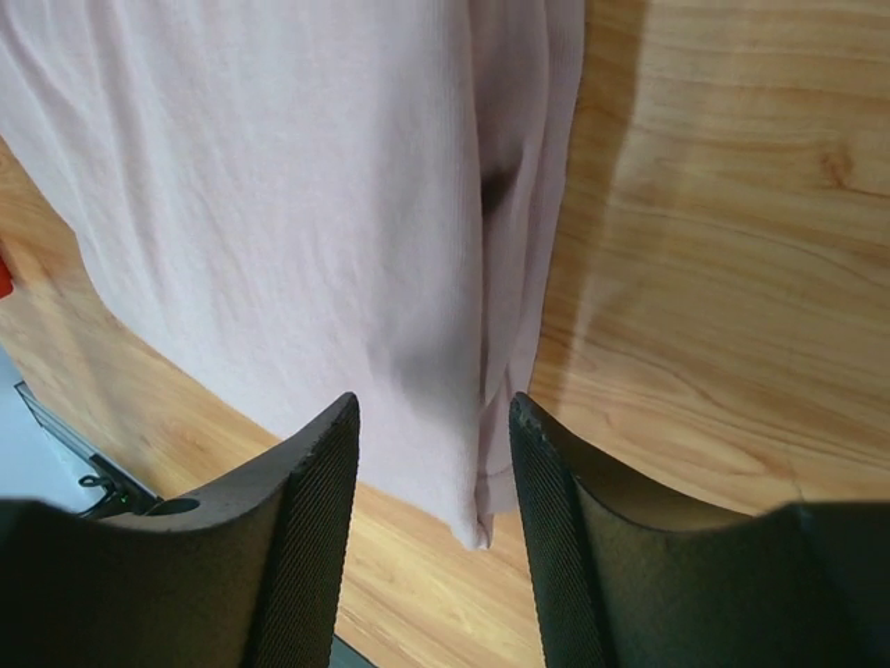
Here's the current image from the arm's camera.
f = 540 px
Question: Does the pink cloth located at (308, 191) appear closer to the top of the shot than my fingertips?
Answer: yep

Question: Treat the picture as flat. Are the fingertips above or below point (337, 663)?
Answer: above

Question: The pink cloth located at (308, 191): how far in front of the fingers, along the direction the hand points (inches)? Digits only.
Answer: 1.6

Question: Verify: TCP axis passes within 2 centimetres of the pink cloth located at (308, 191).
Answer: nope

